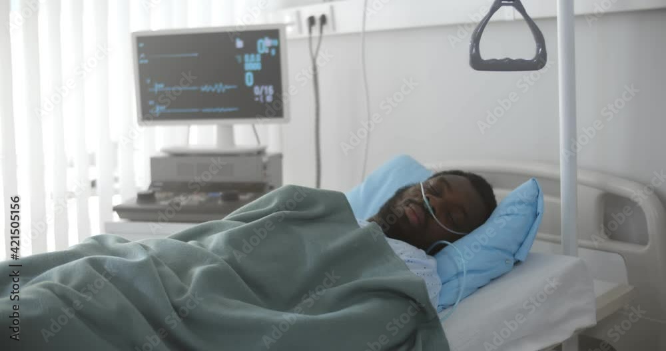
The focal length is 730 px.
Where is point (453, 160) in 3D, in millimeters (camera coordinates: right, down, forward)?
(379, -46, 2301)

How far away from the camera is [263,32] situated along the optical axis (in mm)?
2471

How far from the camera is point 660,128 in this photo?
76.6 inches

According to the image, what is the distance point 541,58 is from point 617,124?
528mm

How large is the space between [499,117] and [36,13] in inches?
60.8

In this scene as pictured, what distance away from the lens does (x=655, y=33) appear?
75.4 inches

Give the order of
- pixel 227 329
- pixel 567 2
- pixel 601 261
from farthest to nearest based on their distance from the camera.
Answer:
pixel 601 261, pixel 567 2, pixel 227 329

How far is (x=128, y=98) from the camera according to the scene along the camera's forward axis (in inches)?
109

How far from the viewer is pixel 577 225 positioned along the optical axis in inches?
71.9

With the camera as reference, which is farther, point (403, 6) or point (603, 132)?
point (403, 6)

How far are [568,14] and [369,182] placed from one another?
772mm

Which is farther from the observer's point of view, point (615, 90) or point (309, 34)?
point (309, 34)

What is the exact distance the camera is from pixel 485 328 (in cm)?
153

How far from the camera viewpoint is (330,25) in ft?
8.86

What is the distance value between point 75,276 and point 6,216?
50.4 inches

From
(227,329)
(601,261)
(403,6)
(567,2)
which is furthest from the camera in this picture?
(403,6)

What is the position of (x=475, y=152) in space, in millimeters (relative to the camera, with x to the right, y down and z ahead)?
(461, -76, 2383)

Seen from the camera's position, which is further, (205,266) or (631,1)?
(631,1)

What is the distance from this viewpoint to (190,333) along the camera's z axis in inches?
51.5

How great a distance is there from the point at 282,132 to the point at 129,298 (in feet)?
5.64

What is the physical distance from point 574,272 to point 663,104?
0.56 meters

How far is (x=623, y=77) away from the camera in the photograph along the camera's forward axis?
201 centimetres

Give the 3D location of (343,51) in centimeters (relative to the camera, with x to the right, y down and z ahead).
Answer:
(4, -46, 275)
